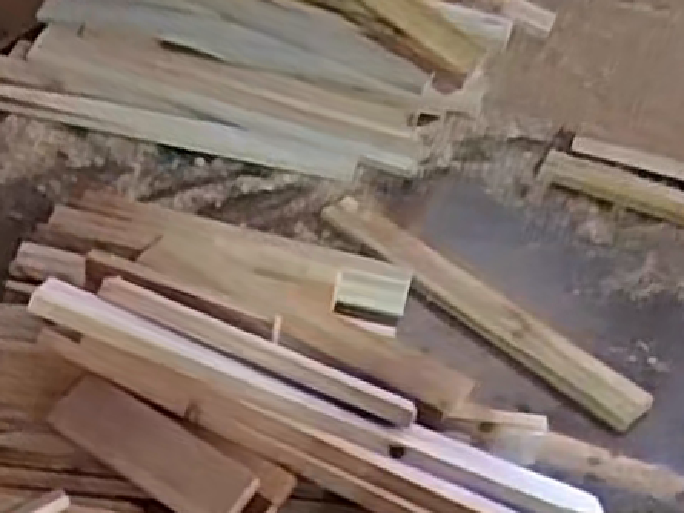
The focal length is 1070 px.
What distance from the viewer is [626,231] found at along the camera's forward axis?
3.774 feet

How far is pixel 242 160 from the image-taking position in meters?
1.19

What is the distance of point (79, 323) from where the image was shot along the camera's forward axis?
770 millimetres

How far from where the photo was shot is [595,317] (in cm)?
104.4

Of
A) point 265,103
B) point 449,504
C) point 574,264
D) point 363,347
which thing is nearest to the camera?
point 449,504

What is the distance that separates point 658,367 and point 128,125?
0.63m

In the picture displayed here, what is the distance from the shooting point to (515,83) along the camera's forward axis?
129.2 centimetres

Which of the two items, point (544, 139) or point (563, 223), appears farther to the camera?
point (544, 139)

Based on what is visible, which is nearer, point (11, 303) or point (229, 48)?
point (11, 303)

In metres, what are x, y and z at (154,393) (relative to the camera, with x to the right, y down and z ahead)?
(-0.136, 0.100, 0.775)

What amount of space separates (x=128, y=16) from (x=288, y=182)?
0.34 metres

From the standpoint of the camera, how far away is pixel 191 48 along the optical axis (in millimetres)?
1281

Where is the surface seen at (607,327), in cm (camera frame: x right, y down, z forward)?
(25.9, 7.0, 104.1)

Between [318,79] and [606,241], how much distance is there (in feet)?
1.26

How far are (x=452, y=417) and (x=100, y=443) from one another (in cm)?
27.6

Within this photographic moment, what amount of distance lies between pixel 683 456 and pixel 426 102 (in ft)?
1.68

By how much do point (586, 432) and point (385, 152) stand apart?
16.16 inches

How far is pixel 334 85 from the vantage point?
49.48 inches

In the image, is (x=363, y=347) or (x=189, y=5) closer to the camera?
(x=363, y=347)

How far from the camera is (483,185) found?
1.19m

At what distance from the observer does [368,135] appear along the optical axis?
1.21m

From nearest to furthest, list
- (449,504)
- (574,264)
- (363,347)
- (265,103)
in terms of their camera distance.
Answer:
1. (449,504)
2. (363,347)
3. (574,264)
4. (265,103)

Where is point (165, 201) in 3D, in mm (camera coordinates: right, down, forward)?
(-183, -57, 1108)
